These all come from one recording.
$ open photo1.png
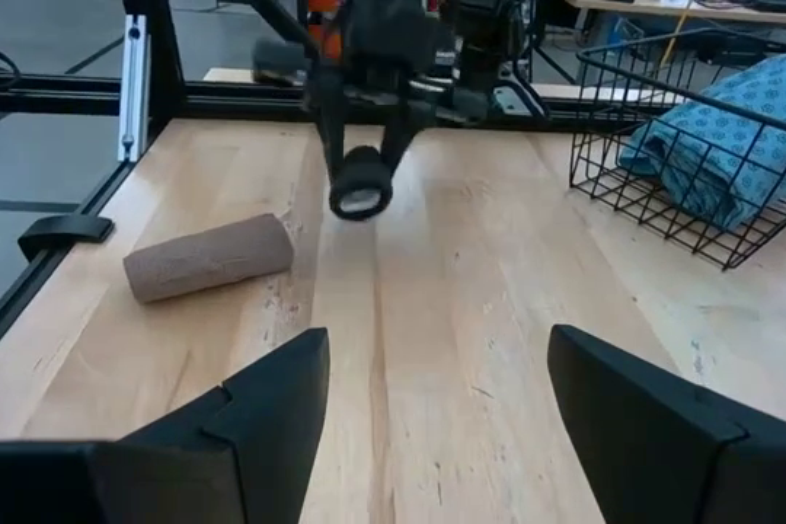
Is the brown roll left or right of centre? Left.
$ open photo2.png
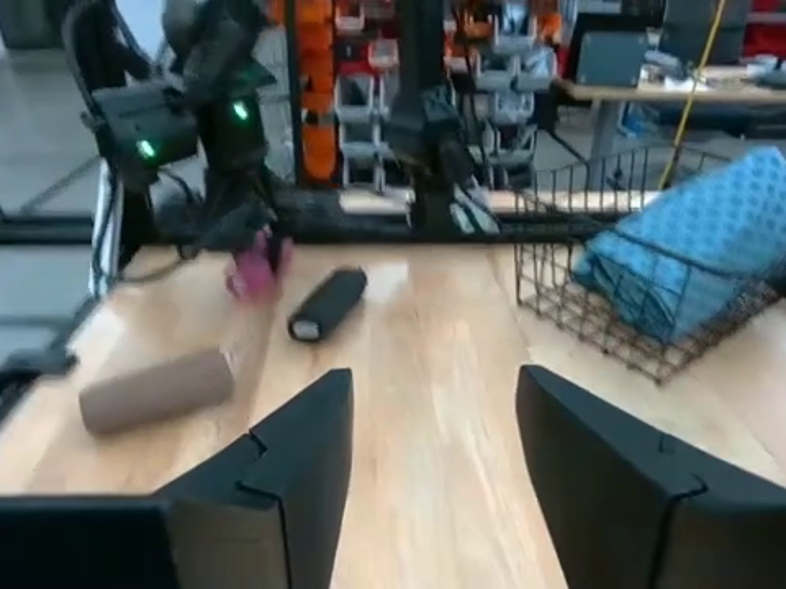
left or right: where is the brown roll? Left.
